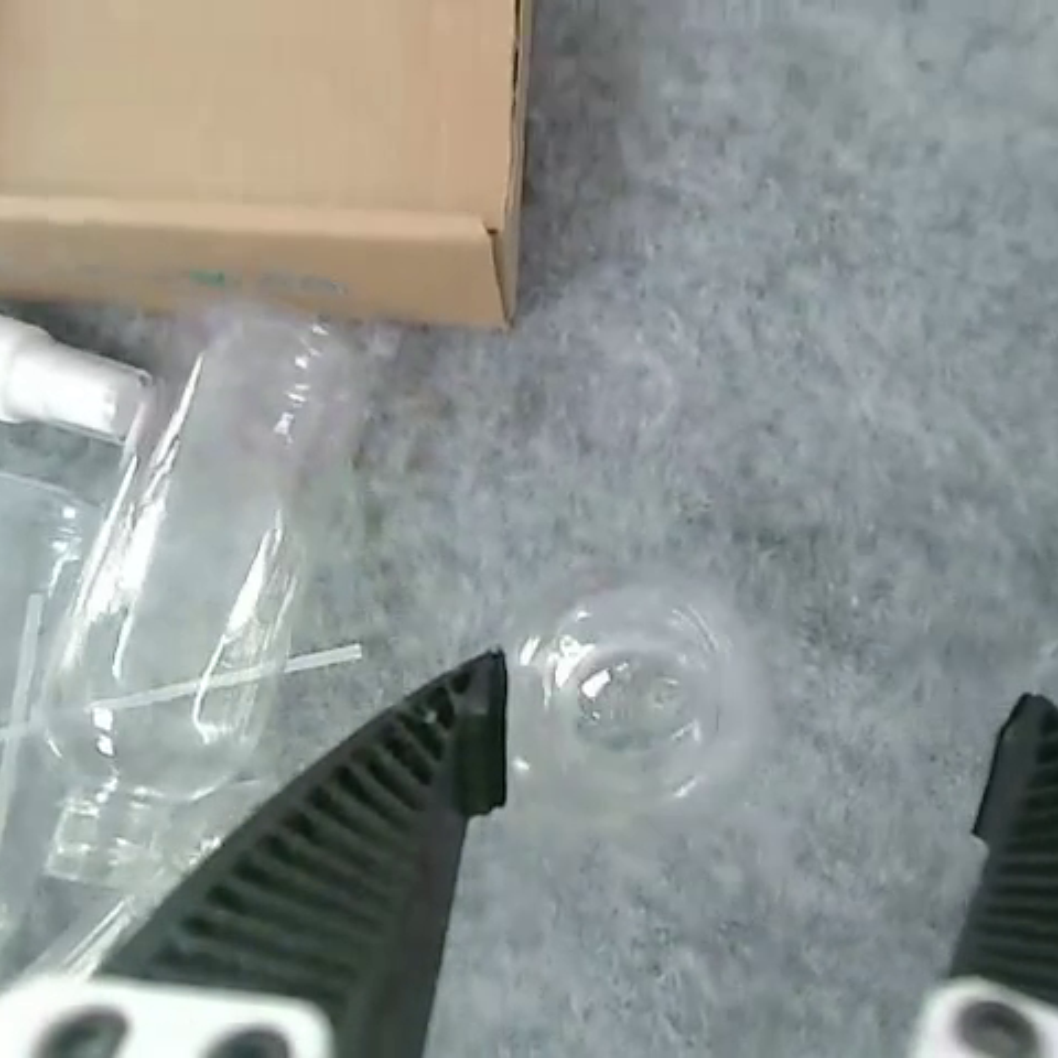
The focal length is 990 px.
Would a ruler show the larger bottle at (188, 596) as wider than 80 millimetres?

No.

What would a ruler say the larger bottle at (188, 596) is, lengthwise? (Unit: millimetres) No need to be exact. Say it as you would aloud.

One hundred thirty-two millimetres.

